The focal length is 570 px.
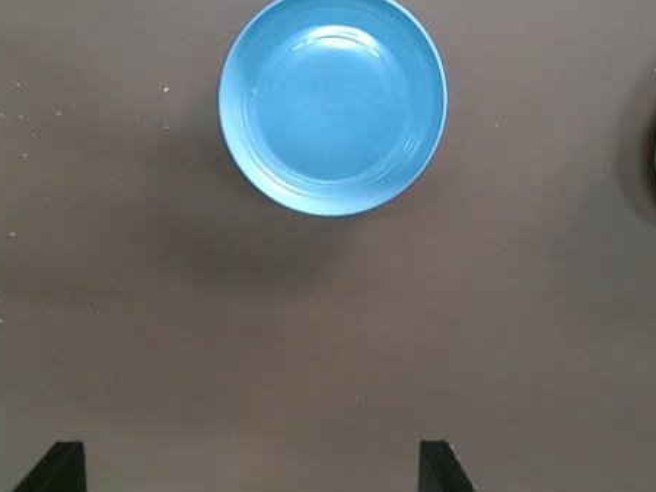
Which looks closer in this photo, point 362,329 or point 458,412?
point 362,329

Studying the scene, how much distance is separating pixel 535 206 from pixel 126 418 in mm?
492

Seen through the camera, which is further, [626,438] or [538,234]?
[626,438]

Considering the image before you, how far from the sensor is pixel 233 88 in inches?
19.31

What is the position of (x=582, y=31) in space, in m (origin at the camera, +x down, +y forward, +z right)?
(-0.189, 0.507, 0.223)

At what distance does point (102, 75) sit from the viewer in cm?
49.4

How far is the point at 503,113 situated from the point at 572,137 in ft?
0.232

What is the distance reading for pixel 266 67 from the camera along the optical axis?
1.619ft

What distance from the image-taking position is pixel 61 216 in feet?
1.765

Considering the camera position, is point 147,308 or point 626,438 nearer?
point 147,308

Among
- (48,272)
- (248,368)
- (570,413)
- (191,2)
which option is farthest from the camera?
(570,413)

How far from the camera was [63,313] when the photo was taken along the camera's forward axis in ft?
1.884

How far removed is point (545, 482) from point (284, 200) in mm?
465

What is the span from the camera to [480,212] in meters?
0.560

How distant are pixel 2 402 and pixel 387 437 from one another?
1.427 ft

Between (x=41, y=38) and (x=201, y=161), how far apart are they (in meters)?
0.176

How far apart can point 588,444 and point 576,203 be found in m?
0.293

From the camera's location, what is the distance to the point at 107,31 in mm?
482

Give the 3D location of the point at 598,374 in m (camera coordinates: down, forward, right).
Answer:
(0.139, 0.633, 0.293)

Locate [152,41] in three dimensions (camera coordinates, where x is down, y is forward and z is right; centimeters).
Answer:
(-18.1, 48.7, -15.6)

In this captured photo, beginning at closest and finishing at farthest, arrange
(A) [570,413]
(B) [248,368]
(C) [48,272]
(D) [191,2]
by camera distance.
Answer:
(D) [191,2] < (C) [48,272] < (B) [248,368] < (A) [570,413]

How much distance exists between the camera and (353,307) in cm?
58.9

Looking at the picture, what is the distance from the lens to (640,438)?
0.667 m
